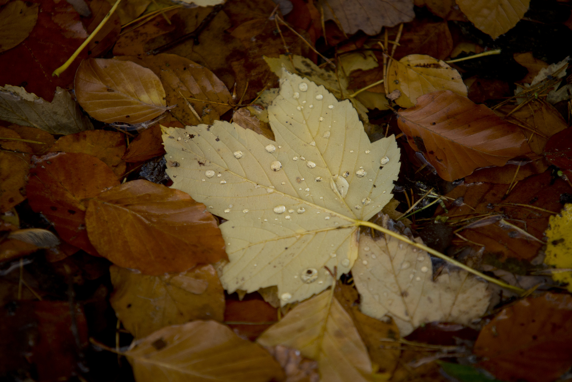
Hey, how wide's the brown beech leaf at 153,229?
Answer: around 4.1 centimeters
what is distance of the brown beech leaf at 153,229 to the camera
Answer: around 16.8 centimeters
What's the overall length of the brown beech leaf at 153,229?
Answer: around 6.5 centimeters
